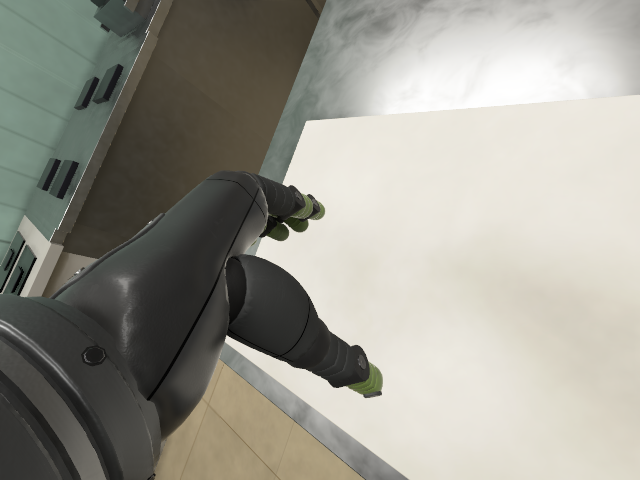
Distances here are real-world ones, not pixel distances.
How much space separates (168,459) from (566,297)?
2320mm

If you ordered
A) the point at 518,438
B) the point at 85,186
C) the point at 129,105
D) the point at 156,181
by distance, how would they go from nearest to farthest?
the point at 518,438 < the point at 85,186 < the point at 129,105 < the point at 156,181

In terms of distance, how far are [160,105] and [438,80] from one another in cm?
149.9

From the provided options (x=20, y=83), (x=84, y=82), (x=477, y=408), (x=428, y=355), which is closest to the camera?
(x=477, y=408)

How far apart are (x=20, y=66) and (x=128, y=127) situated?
0.898 metres

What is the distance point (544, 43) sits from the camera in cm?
37.0

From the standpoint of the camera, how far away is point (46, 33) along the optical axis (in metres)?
1.715

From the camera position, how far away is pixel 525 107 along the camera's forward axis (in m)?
0.339

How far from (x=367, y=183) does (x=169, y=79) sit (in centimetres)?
153.3

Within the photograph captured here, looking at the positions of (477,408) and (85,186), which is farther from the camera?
(85,186)

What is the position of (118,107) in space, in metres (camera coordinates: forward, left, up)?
(1.327, 0.885, 0.582)

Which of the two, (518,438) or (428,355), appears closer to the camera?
(518,438)

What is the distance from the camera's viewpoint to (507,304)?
11.58 inches

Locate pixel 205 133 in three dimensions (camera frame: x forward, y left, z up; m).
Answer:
(1.700, 0.644, 0.599)

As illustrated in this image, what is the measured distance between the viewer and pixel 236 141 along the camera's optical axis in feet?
6.080

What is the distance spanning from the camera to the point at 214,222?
0.100m

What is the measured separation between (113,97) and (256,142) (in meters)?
0.790

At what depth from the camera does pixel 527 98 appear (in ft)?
1.189

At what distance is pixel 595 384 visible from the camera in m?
0.244

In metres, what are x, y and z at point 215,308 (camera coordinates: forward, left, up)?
(0.082, 0.028, -0.019)

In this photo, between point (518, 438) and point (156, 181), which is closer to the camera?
point (518, 438)

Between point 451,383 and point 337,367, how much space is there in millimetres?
228

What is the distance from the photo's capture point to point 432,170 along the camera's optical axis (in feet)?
1.254
